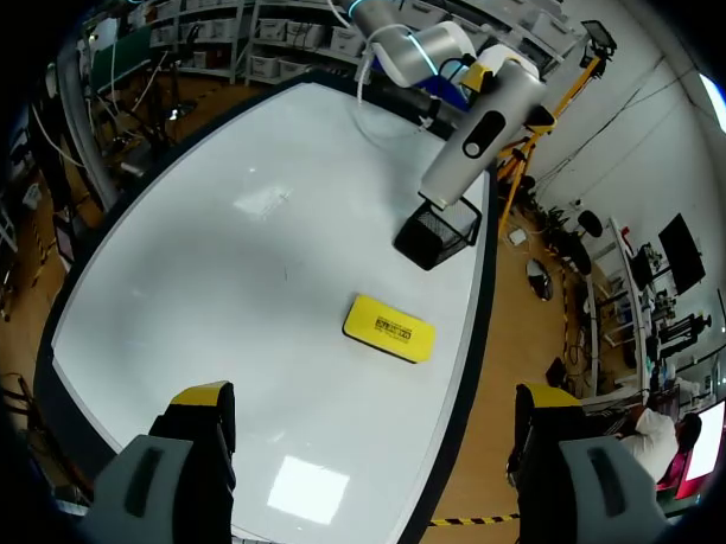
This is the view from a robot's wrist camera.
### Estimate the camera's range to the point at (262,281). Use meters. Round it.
That's 0.29 m.

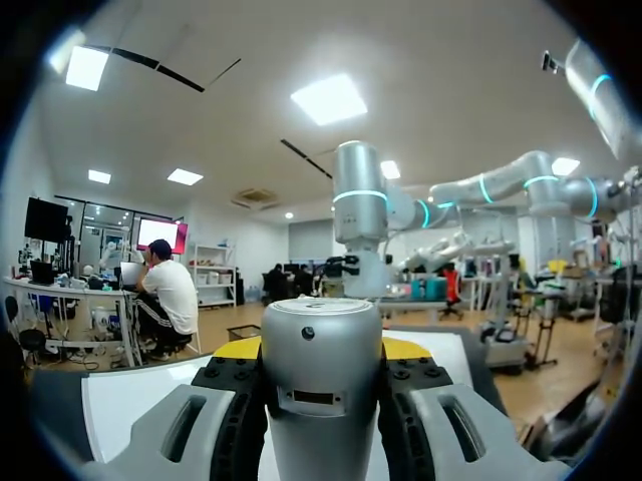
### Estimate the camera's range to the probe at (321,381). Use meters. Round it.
That's 0.07 m.

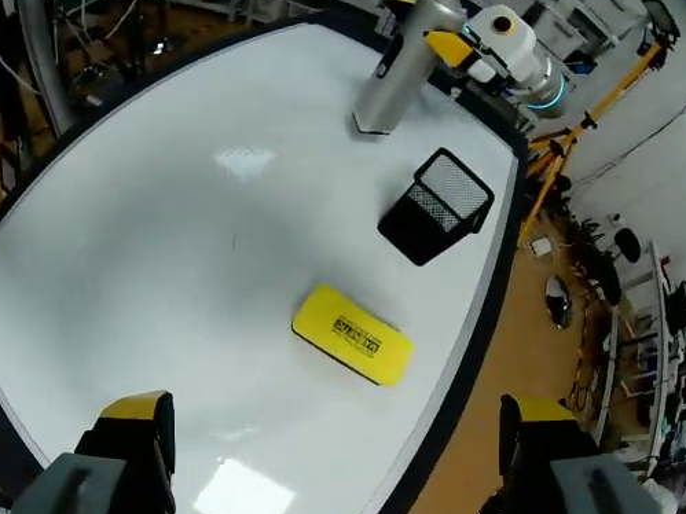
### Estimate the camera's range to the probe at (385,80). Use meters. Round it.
That's 0.26 m.

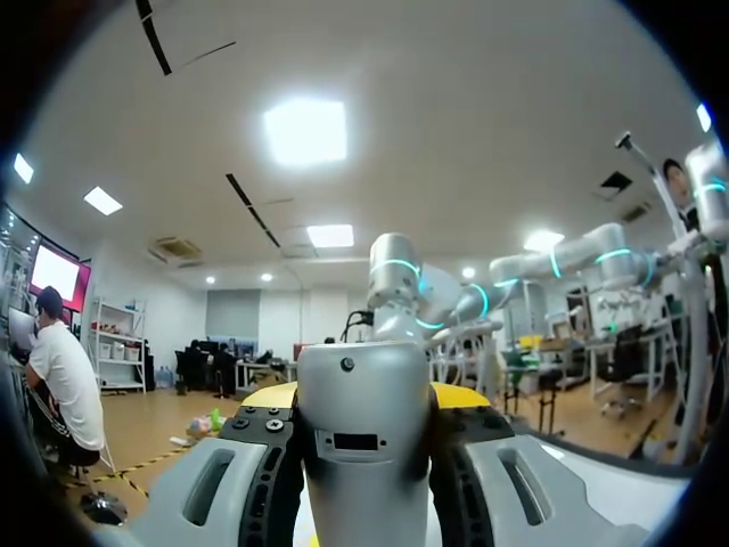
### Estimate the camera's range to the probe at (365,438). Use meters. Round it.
That's 0.07 m.

